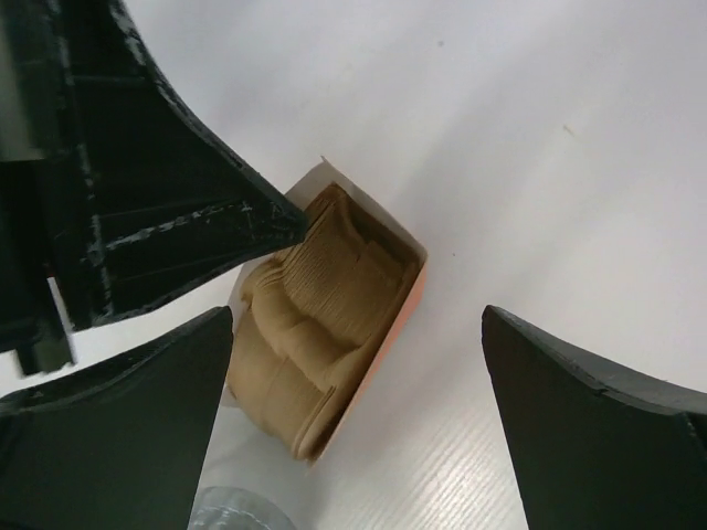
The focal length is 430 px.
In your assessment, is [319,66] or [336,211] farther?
[319,66]

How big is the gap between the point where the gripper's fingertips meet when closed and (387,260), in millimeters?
30

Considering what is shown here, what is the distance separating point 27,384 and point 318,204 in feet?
0.883

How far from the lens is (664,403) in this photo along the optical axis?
67 mm

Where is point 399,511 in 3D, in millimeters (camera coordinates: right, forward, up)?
(25, 267, -152)

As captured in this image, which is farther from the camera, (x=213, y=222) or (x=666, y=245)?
(x=666, y=245)

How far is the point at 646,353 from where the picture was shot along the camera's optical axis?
0.266 meters

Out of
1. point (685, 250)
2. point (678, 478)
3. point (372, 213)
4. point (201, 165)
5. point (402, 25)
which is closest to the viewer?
point (678, 478)

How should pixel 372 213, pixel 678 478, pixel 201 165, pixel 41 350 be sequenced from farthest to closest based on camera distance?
1. pixel 372 213
2. pixel 201 165
3. pixel 41 350
4. pixel 678 478

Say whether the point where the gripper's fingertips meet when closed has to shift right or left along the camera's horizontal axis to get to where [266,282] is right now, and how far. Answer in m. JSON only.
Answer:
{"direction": "left", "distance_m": 0.036}

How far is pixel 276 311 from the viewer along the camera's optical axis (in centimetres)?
17.5

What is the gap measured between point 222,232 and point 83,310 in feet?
0.153

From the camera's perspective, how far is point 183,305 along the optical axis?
0.295 meters

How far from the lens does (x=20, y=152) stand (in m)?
0.091

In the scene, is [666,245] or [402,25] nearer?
[666,245]

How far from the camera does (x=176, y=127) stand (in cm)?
11.9

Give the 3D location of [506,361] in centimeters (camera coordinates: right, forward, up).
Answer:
(4.3, 12.4, -2.7)

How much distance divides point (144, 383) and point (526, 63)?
311 millimetres

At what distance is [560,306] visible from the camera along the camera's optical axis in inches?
10.80

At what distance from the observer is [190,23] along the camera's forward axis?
32.3cm

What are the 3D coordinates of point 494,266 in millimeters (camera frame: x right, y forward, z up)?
(88, 281, 1)

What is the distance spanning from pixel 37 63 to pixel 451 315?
0.242 m

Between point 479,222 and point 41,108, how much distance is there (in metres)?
0.246

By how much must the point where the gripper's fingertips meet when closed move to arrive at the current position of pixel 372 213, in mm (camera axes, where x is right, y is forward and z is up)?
(7, 23, 38)

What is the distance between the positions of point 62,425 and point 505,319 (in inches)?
4.23

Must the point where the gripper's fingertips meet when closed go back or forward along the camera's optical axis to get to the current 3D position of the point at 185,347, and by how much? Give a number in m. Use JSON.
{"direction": "back", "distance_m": 0.039}

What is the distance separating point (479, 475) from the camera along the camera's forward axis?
0.265 m
